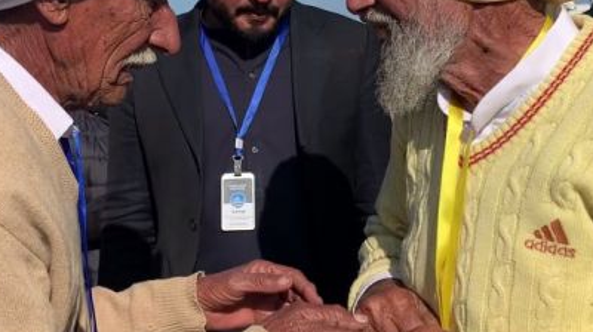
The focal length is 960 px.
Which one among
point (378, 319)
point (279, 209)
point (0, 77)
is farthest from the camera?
point (279, 209)

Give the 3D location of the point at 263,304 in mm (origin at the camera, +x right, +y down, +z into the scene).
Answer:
(-101, 415, 2930)

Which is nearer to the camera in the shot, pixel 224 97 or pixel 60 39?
pixel 60 39

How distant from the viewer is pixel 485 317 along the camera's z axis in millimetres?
2309

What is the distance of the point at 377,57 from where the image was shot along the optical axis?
4.48 meters

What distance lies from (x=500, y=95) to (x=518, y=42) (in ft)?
0.61

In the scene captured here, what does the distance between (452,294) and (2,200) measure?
3.77 ft

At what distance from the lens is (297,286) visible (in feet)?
9.64

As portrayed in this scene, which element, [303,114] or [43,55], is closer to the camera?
[43,55]

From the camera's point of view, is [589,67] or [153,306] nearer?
[589,67]

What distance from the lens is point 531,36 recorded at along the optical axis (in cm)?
246

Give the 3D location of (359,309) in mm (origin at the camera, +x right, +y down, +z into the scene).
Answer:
(174, 395, 2710)

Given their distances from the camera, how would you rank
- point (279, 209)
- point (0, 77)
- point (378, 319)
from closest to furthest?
point (0, 77) < point (378, 319) < point (279, 209)

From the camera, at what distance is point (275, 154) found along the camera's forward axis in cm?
433

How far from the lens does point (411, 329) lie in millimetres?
2427

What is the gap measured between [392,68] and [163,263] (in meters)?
2.06

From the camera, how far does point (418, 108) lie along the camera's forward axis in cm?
266

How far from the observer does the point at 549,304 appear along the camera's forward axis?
2203 millimetres

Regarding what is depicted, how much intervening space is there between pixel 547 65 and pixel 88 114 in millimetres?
3720

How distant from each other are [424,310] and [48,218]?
1108 mm

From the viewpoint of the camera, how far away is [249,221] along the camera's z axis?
14.1 ft

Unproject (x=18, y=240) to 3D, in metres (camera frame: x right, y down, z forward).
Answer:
(-0.52, 0.14, 1.81)

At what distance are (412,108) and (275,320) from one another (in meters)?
0.66
